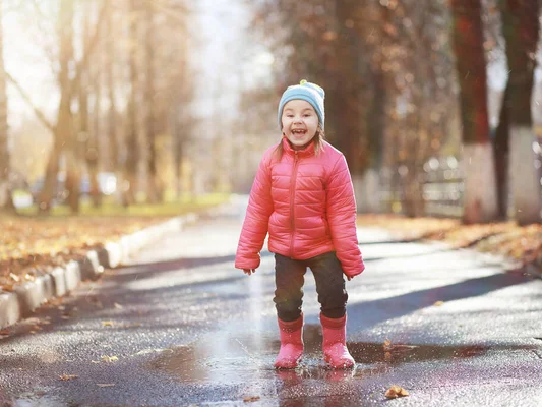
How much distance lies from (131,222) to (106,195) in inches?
2032

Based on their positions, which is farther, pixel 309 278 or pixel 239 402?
pixel 309 278

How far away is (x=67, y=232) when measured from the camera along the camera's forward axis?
18199 mm

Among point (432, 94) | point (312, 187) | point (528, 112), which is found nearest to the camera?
point (312, 187)

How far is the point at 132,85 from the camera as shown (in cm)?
4050

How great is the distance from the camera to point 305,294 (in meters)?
9.82

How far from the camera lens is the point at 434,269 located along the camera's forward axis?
12.3 meters

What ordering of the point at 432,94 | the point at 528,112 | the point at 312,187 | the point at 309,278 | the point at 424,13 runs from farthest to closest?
1. the point at 432,94
2. the point at 424,13
3. the point at 528,112
4. the point at 309,278
5. the point at 312,187

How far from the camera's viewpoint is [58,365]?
5913 millimetres

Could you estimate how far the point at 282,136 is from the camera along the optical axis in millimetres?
5593

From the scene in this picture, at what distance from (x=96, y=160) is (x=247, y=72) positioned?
11510 millimetres

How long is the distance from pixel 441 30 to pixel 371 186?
8438mm

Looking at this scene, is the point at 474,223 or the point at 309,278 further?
the point at 474,223

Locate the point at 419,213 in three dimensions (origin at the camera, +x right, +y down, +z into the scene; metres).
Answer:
(4.79, 0.31, 29.86)

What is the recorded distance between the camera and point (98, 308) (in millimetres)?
8948

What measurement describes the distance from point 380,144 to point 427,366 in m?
27.7

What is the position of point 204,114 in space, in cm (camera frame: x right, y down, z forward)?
(-451, -608, 6333)

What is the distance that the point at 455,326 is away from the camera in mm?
7216

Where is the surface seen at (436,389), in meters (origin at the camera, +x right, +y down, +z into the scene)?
(0.87, 0.98, 4.87)

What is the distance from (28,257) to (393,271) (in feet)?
15.3

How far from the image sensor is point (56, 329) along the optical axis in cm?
761

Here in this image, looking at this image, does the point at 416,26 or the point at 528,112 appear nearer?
the point at 528,112

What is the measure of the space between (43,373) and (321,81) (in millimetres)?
27013
